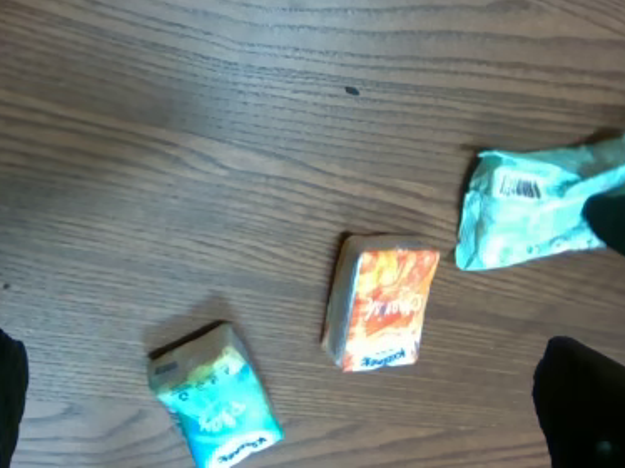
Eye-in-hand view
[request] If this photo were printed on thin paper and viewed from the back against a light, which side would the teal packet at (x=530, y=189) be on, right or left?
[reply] Left
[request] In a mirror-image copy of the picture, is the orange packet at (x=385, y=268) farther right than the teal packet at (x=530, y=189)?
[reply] Yes
